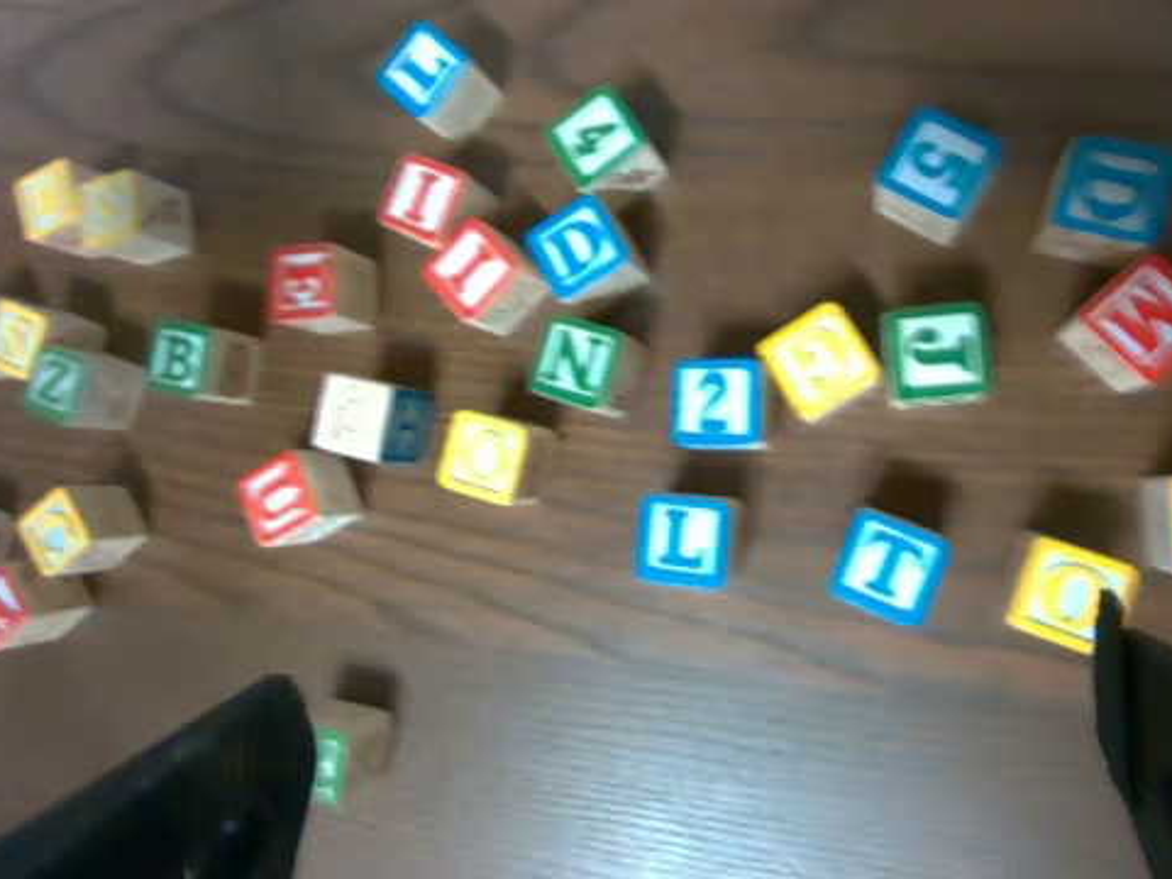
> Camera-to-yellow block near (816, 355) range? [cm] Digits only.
26.6
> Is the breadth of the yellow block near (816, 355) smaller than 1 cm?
no
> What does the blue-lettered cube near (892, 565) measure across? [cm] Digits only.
3.2
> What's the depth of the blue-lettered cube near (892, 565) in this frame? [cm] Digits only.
25.5
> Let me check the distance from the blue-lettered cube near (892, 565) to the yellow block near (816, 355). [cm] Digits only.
7.3
